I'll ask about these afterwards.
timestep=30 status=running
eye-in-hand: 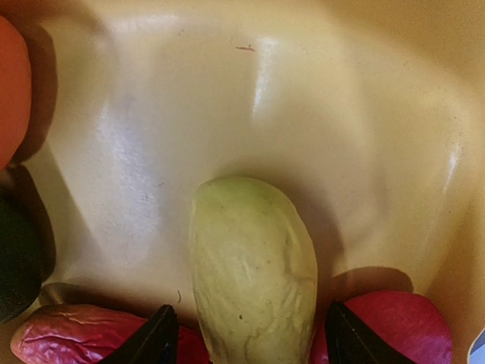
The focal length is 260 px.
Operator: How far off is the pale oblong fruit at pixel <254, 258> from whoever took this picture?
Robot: The camera sees the pale oblong fruit at pixel <254, 258> at a depth of 2.7 inches.
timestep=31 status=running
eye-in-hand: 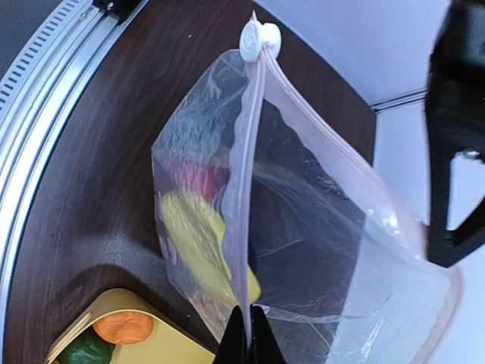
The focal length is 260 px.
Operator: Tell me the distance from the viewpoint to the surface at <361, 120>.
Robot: The surface at <361, 120> appears at a camera distance of 27.0 inches.
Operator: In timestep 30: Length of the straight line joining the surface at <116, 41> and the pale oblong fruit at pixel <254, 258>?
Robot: Between the surface at <116, 41> and the pale oblong fruit at pixel <254, 258>, the distance is 3.6 inches.
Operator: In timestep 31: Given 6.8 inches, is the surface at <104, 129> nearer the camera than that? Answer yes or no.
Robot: no
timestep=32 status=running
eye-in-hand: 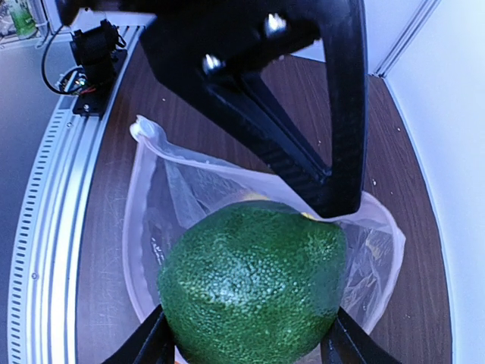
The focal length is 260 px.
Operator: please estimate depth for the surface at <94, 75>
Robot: From where the picture was taken, the surface at <94, 75> is about 16.1 inches away.
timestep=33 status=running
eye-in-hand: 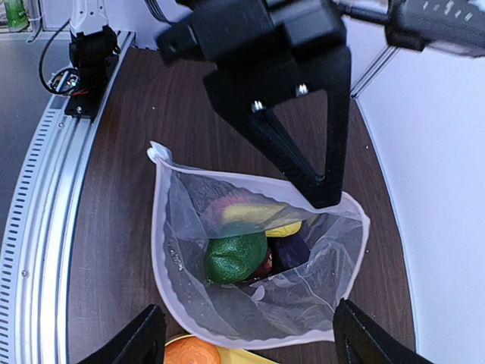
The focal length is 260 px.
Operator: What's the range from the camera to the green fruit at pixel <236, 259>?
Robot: Measured from the camera, the green fruit at pixel <236, 259> is 10.7 inches away.
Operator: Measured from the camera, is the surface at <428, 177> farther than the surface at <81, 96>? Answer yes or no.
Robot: yes
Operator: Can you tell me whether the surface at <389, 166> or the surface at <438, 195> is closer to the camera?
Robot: Of the surface at <389, 166> and the surface at <438, 195>, the shallower in depth is the surface at <438, 195>.
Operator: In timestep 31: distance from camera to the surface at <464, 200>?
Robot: In camera coordinates, the surface at <464, 200> has a depth of 18.2 inches.
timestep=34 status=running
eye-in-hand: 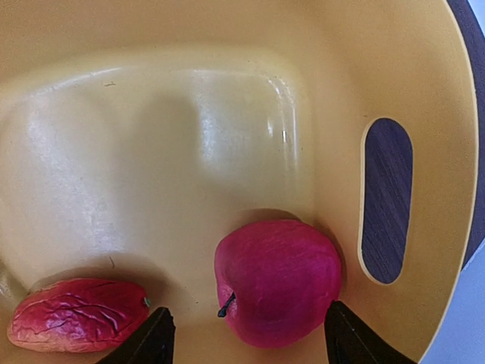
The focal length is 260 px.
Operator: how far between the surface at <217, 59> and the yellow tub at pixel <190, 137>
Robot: A straight line from the surface at <217, 59> to the yellow tub at pixel <190, 137> would be 2.0 inches long.
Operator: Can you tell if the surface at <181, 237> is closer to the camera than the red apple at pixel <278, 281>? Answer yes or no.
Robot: no
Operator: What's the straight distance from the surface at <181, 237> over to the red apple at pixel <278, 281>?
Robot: The 3D distance between the surface at <181, 237> and the red apple at pixel <278, 281> comes to 3.0 inches.
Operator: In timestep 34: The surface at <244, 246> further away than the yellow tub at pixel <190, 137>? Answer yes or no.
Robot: no
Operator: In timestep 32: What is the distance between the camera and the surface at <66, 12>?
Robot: The surface at <66, 12> sits 1.8 inches from the camera.
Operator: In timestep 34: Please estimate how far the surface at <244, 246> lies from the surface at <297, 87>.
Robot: A string stretched from the surface at <244, 246> to the surface at <297, 87> would measure 4.0 inches.
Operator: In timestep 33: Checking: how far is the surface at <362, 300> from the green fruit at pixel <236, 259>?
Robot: Measured point to point, the surface at <362, 300> and the green fruit at pixel <236, 259> are 13.6 inches apart.
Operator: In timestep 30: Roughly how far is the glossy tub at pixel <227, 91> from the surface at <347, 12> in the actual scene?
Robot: The segment joining the glossy tub at pixel <227, 91> and the surface at <347, 12> has a length of 2.3 inches.
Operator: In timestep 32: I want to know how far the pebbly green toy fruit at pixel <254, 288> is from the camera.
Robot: The pebbly green toy fruit at pixel <254, 288> lies at roughly 2.7 inches from the camera.
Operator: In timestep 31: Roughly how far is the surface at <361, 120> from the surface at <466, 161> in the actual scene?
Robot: The distance separating the surface at <361, 120> and the surface at <466, 161> is roughly 12.8 inches.
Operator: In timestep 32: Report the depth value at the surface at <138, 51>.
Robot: Measured from the camera, the surface at <138, 51> is 20.4 inches away.
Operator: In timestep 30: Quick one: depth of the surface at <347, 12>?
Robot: The depth of the surface at <347, 12> is 3.2 inches.
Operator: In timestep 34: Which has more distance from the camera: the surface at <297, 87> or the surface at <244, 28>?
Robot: Out of the surface at <244, 28> and the surface at <297, 87>, the one further from the camera is the surface at <297, 87>.
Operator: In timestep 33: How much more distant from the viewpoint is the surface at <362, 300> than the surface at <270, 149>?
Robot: The surface at <362, 300> is more remote from the camera than the surface at <270, 149> by 13.0 inches.
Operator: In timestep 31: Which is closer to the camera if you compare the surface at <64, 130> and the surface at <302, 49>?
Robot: Comparing the surface at <64, 130> with the surface at <302, 49>, the nearer to the camera is the surface at <64, 130>.
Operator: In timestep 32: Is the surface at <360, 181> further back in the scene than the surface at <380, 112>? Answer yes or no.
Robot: no
